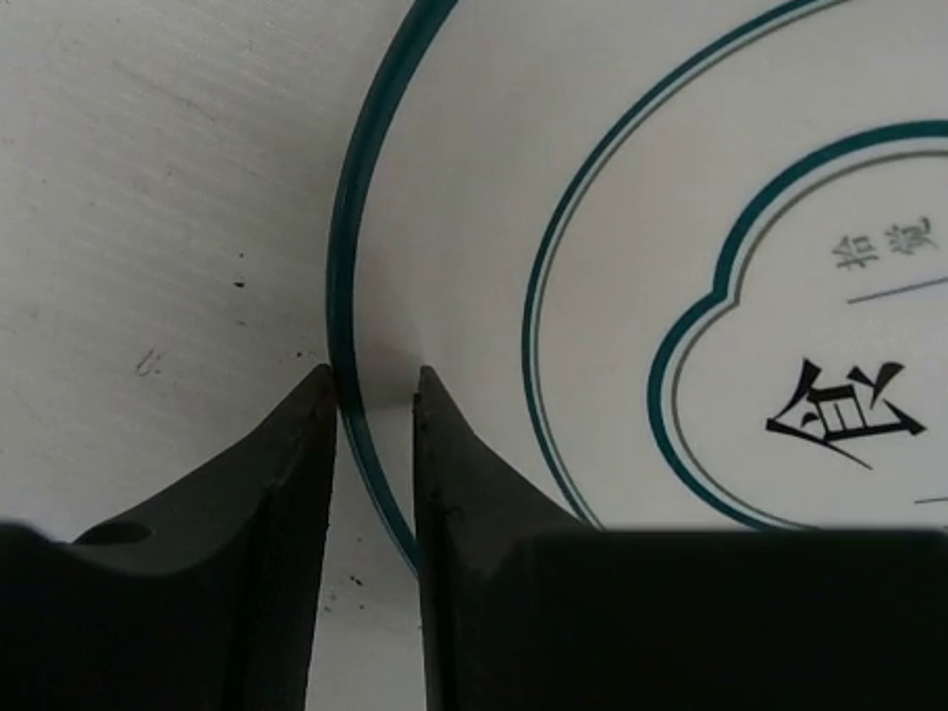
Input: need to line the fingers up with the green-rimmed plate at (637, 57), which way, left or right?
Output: right
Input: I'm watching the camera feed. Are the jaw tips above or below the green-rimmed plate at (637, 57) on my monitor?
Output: below
